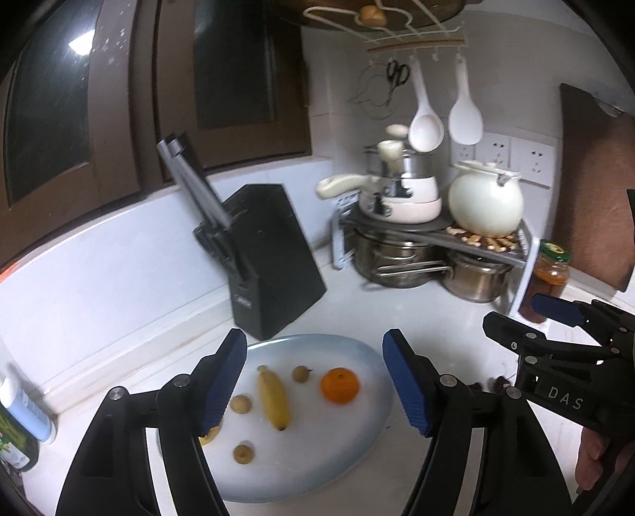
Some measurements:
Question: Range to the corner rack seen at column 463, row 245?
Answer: 35.6 cm

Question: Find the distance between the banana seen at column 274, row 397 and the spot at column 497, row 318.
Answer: 24.7 cm

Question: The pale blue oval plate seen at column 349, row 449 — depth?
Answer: 20.9 cm

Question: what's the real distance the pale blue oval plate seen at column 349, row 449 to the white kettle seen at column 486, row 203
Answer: 41.7 cm

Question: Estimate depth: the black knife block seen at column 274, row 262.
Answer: 34.8 cm

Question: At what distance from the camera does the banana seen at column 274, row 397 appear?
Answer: 26.1 cm

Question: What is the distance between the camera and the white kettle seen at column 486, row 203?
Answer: 32.9 cm

